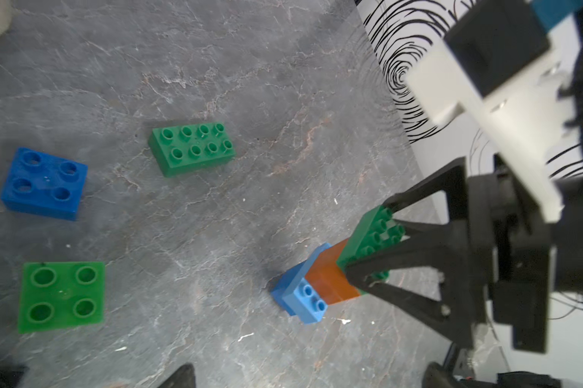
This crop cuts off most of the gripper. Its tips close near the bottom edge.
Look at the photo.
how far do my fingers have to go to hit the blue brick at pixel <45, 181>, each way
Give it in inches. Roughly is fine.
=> Move 6 in left, 2 in up and 3 in forward.
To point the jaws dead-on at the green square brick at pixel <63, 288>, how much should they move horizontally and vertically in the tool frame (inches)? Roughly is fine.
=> I'd say 5 in left and 0 in up.
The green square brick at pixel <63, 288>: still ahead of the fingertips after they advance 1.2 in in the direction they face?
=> yes
